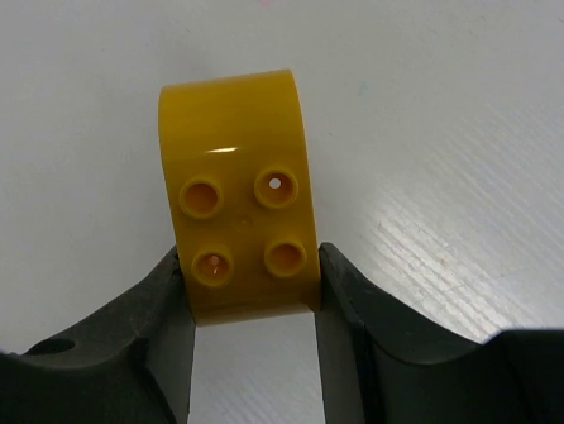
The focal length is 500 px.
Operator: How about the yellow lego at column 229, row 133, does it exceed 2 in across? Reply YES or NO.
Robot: NO
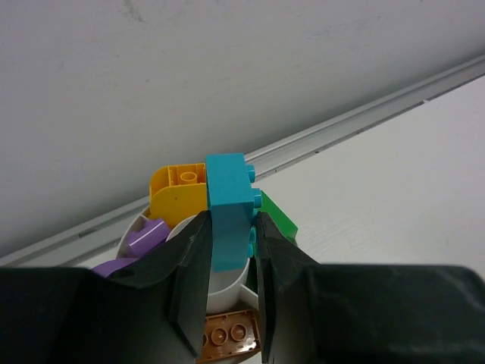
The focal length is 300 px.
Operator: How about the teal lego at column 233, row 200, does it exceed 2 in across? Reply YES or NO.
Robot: NO
